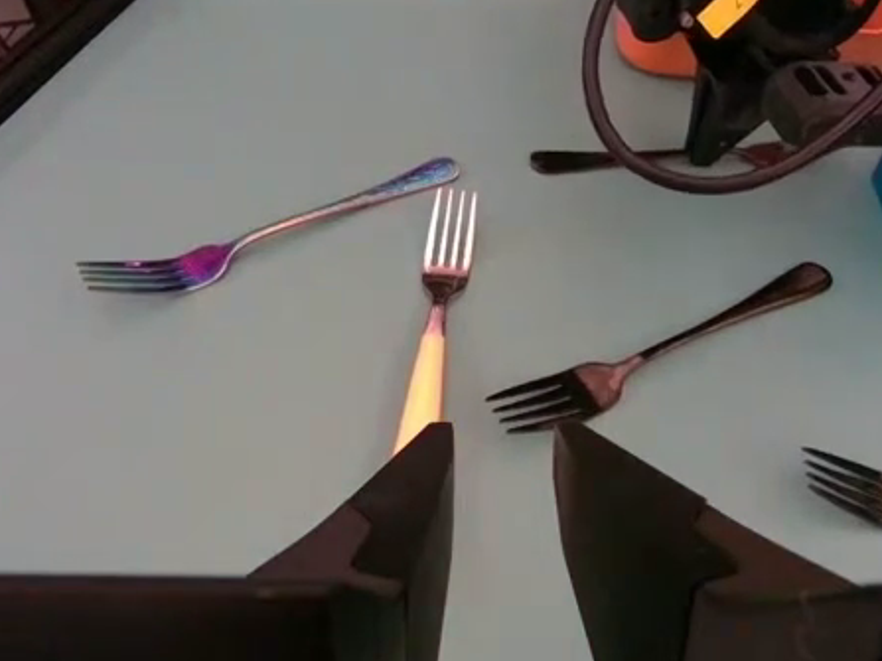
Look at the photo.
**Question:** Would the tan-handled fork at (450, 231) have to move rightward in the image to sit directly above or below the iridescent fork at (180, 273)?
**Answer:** no

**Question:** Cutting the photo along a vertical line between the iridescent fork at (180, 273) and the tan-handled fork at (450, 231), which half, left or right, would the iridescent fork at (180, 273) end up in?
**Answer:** left

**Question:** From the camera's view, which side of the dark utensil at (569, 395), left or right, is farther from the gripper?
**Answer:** right

